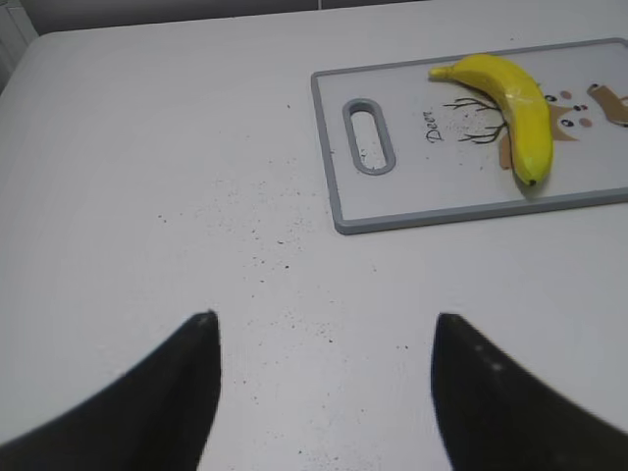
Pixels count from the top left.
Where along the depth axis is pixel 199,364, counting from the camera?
Roughly 10.2 cm.

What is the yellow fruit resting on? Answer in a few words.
The grey-edged cutting board

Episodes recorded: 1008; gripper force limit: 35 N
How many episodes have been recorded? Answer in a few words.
1008 episodes

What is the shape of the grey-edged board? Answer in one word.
Rectangular

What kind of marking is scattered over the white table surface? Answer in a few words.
Small dark specks

